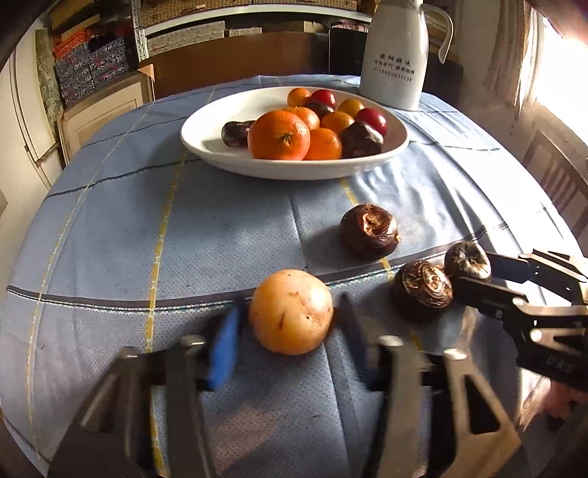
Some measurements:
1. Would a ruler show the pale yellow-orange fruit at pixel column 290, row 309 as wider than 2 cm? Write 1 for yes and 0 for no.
1
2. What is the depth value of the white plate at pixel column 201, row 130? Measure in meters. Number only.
0.23
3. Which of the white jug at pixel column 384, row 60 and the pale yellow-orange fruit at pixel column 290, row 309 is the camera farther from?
white jug
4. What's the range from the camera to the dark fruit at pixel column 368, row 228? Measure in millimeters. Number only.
137
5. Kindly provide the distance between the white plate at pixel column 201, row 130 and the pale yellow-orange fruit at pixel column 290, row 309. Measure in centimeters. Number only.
23
